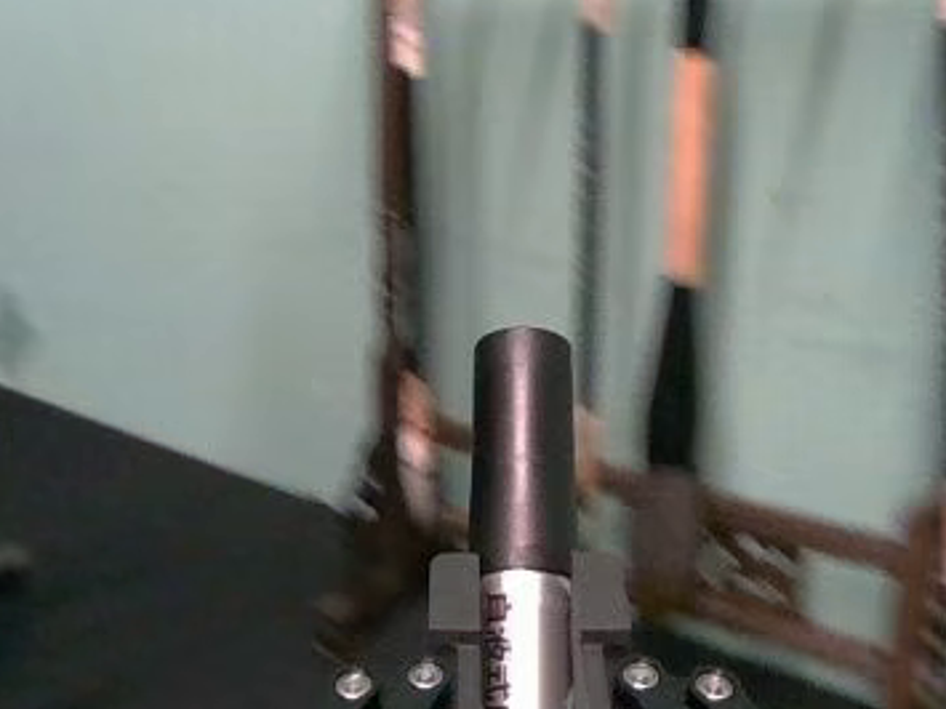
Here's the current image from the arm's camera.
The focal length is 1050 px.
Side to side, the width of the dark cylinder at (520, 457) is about fifteen millimetres.
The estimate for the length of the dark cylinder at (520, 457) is thirty-nine millimetres.
